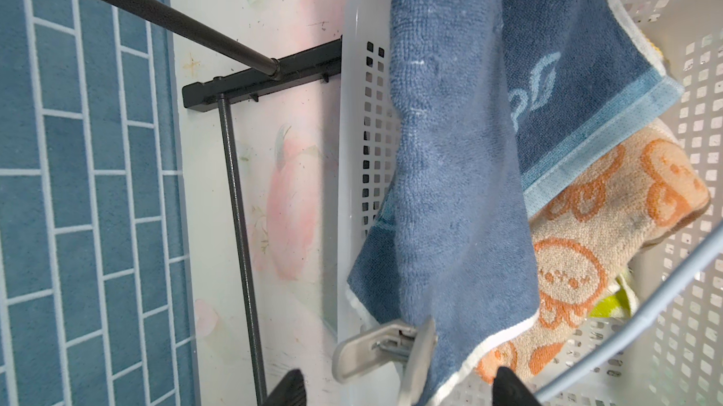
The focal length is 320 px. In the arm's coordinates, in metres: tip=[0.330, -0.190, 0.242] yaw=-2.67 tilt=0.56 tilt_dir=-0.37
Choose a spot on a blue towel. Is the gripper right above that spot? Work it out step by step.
Blue towel: at (447, 134)
Going straight down, the gripper lands at: (488, 234)
Error right in the image: about 0.008 m (measured parallel to the ground, though from here the point appears left of the landing spot)
Error up in the image: about 0.068 m
Image right, in the arm's axes = (cos(yaw), sin(yaw)) = (cos(-2.67), sin(-2.67)) = (-0.891, -0.454)
Image up, in the arm's axes = (-sin(yaw), cos(yaw)) = (0.454, -0.891)
Move = error right * image right + error up * image up = 0.008 * (-0.891, -0.454) + 0.068 * (0.454, -0.891) = (0.024, -0.064) m
New position = tip + move = (0.330, -0.190) + (0.024, -0.064) = (0.354, -0.254) m
Distance to move = sqrt(0.024^2 + (-0.064)^2) = 0.068 m
Lined up (within 0.02 m)? 0.068 >= 0.02, so no
